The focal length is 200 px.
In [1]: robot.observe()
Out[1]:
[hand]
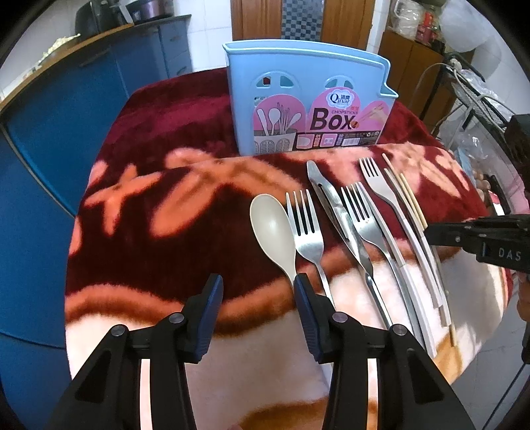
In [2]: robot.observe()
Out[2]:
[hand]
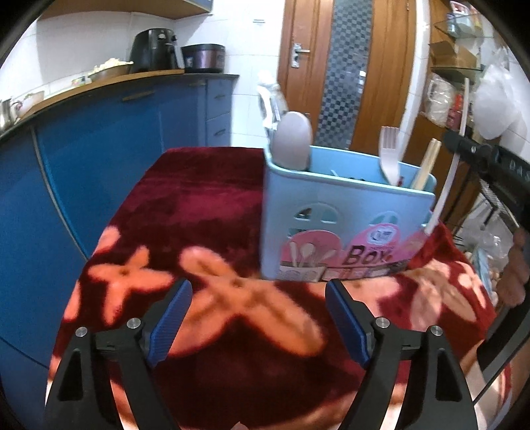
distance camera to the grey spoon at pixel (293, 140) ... 11.0cm
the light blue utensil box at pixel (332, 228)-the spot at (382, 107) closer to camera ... the light blue utensil box at pixel (332, 228)
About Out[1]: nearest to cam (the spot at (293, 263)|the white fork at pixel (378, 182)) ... the spot at (293, 263)
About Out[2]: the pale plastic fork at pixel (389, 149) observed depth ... 16.6cm
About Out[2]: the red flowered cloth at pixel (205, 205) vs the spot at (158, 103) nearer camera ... the red flowered cloth at pixel (205, 205)
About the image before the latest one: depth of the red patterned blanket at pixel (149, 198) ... 17.1cm
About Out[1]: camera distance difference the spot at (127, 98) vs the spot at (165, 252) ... 39.0cm
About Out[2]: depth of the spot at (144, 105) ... 50.7cm
